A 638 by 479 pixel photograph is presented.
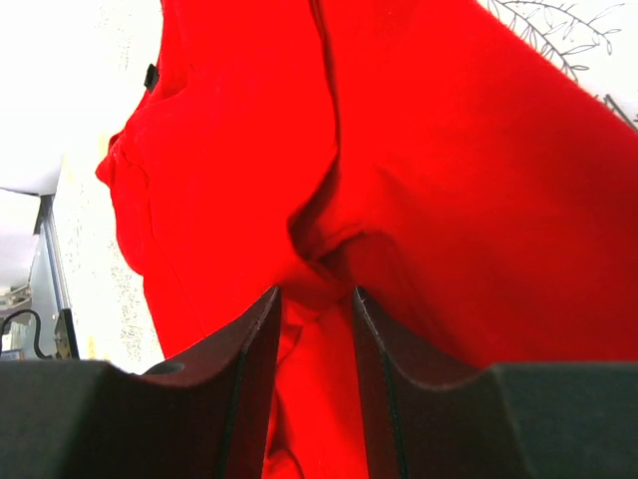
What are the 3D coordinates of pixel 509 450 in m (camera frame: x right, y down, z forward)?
(0.016, 0.017, 0.032)

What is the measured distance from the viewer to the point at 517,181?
0.341ft

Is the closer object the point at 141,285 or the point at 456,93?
the point at 456,93

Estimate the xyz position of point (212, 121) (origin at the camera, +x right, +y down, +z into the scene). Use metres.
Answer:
(-0.054, -0.062, 0.197)

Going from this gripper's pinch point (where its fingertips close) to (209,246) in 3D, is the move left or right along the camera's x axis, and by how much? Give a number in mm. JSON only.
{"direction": "left", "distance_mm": 54}

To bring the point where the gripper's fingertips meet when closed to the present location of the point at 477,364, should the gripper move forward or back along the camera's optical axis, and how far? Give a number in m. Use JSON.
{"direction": "back", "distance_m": 0.036}

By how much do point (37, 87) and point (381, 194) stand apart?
51.7cm

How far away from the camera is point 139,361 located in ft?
1.062

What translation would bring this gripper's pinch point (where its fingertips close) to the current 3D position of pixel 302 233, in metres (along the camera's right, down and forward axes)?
(-0.005, -0.024, 0.009)

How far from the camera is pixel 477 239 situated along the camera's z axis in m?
0.111

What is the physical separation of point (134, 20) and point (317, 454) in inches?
13.69

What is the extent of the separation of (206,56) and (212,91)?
25mm

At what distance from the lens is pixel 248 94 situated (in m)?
0.178

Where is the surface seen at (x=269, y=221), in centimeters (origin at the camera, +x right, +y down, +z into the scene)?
(-2.1, -1.0, 16.6)

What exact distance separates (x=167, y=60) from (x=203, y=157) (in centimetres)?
9.5

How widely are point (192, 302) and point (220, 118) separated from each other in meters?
0.100

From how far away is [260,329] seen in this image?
0.327 feet

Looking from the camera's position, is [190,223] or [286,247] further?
[190,223]

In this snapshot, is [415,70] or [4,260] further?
[4,260]

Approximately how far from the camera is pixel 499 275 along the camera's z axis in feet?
0.349

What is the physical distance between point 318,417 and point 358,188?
0.096 metres

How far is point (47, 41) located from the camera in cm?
43.3

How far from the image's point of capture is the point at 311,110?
0.507 feet

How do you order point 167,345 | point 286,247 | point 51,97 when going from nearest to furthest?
point 286,247
point 167,345
point 51,97

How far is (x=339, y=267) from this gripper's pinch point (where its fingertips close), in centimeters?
1.4

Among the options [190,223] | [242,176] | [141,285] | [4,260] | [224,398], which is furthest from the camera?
[4,260]

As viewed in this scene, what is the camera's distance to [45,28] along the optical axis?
1.388 feet
